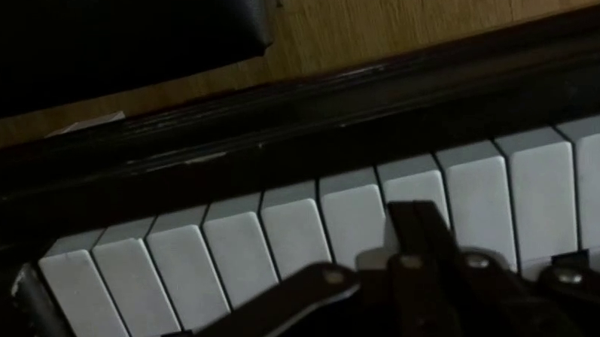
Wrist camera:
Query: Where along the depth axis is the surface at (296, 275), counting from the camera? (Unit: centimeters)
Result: Around 12.1 centimeters.
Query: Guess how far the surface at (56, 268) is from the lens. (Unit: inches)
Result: 8.8 inches.
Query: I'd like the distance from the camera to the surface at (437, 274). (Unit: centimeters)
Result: It's 12.3 centimeters away.
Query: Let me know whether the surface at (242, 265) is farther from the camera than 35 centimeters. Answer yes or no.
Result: no
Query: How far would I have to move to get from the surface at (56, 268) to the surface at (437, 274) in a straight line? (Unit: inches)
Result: About 6.4 inches, straight-line.
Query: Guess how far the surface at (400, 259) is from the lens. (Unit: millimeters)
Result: Somewhere near 128 millimeters.
